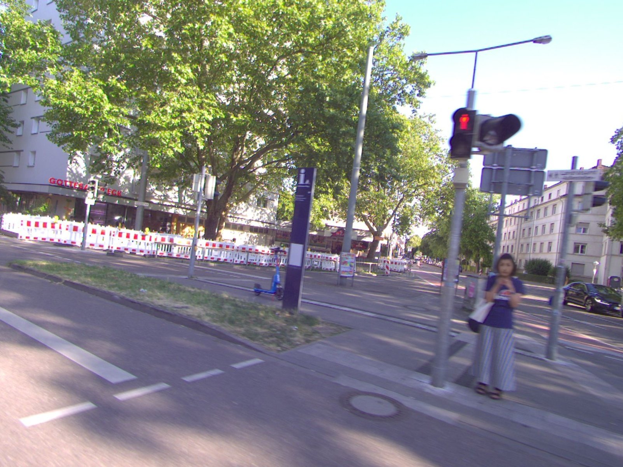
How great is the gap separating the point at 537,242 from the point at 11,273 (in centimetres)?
7716

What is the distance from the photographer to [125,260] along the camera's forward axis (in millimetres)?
16967

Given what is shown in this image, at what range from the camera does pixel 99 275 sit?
32.7 feet

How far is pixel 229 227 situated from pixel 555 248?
167ft

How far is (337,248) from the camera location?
2338 inches

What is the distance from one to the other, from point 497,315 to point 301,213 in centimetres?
406

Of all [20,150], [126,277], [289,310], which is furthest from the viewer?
[20,150]

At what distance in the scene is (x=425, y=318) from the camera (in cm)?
924

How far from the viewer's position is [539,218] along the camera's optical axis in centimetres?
6990

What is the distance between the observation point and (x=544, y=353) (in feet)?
24.6

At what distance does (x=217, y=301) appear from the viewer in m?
8.34

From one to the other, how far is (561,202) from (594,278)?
12111 mm

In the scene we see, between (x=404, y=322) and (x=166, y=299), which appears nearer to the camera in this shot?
(x=166, y=299)

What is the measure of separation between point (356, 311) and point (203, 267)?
11062 mm

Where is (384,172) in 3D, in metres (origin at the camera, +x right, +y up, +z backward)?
(3.54, 2.88, -18.93)

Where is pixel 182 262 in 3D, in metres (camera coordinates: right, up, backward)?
(-6.33, -1.37, -18.76)

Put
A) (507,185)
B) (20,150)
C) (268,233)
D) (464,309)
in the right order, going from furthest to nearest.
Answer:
(268,233)
(20,150)
(464,309)
(507,185)

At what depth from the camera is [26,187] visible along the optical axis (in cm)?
2890

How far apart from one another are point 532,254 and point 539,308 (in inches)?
2388

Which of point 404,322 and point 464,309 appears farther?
point 464,309

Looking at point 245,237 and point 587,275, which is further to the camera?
point 587,275

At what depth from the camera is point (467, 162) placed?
443 cm

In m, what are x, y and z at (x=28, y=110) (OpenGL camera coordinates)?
(-25.37, 10.55, -34.33)
